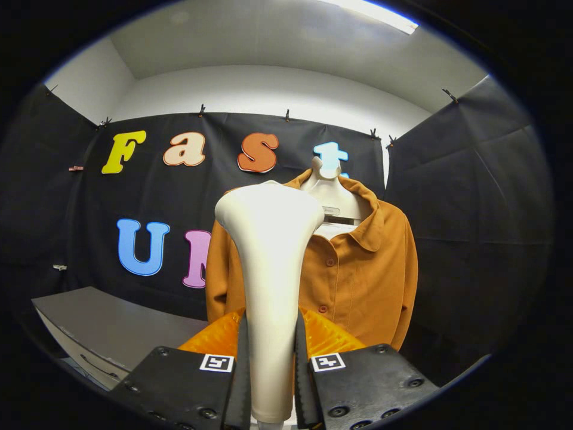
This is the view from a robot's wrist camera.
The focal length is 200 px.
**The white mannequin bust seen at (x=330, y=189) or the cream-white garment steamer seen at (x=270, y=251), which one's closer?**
cream-white garment steamer

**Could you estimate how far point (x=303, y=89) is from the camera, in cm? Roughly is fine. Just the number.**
109

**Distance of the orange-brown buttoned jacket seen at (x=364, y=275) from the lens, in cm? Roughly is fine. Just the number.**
32

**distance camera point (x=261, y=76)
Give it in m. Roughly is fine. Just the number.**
1.06

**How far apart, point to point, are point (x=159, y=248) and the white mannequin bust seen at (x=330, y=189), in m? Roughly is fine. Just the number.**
0.84

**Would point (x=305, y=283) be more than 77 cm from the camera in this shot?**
no

